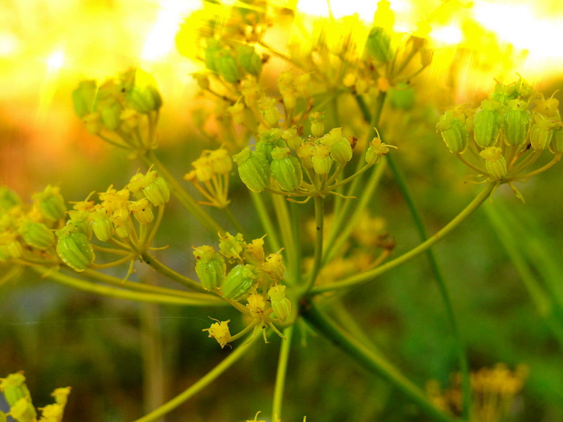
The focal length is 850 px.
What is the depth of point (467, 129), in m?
0.10
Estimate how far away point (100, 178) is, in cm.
13.7
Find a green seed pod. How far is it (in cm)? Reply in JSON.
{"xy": [74, 248], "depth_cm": 10.1}
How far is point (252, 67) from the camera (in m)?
0.12
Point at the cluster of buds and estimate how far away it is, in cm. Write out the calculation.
Location: (243, 281)
Endpoints: (219, 238), (280, 334)
Size in the image = √((280 - 219)² + (334 - 238)²) = 114 px
Real size ≈ 1.3 cm
Depth = focal length × real size / size in the image = 850 × 1.3 / 114 = 9.7 cm
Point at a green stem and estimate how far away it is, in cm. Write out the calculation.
Location: (117, 292)
Endpoints: (31, 268), (219, 304)
Size in the image = √((219 - 31)² + (304 - 268)²) = 191 px
Real size ≈ 2.6 cm
Depth = focal length × real size / size in the image = 850 × 2.6 / 191 = 11.6 cm
